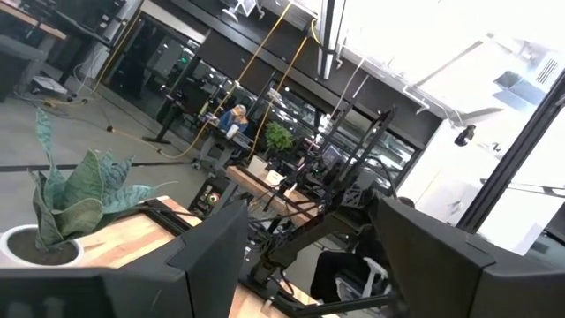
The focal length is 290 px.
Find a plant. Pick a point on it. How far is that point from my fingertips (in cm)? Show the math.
Where the fingertips would meet: at (312, 211), depth ≈ 11.0 cm
Plant: at (279, 136), depth ≈ 232.7 cm
Ahead = object depth − fingertip depth = 232.7 − 11.0 = 221.7 cm
Right of the fingertips ≈ -5.9 cm
Down from the fingertips ≈ -22.4 cm
Distance = √(ahead² + right² + down²) = √(221.7² + (-5.9)² + (-22.4)²) = 222.9 cm
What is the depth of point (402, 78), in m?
4.303
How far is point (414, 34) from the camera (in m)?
3.451
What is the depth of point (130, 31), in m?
4.637
